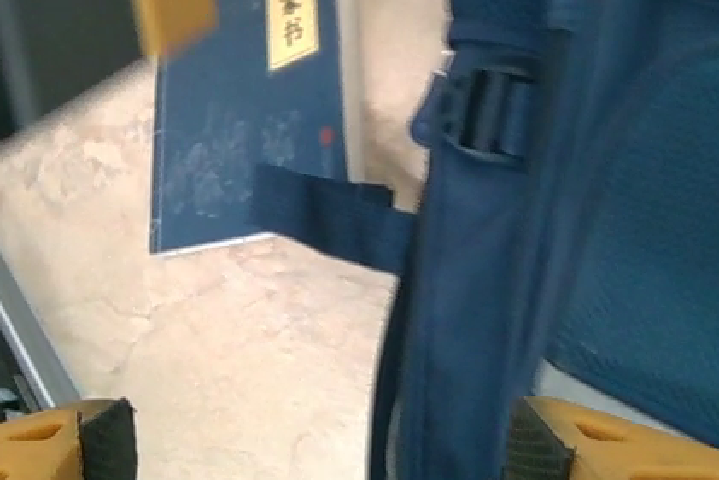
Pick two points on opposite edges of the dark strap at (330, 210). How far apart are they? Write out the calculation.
True size ≈ 2.8 cm
Endpoints: (320, 251), (338, 180)
Size in pixels = sqrt((338 - 320)^2 + (251 - 180)^2) = 73 px
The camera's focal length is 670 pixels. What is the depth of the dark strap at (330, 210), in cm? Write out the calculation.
Distance from the camera = focal length * true size / size in pixels = 670 * 2.8 / 73 = 25.7 cm
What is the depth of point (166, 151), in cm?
36.6
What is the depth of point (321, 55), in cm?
30.5
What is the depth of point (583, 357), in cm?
16.7
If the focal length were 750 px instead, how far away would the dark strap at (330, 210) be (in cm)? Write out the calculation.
Distance from the camera = focal length * true size / size in pixels = 750 * 2.8 / 73 = 28.8 cm
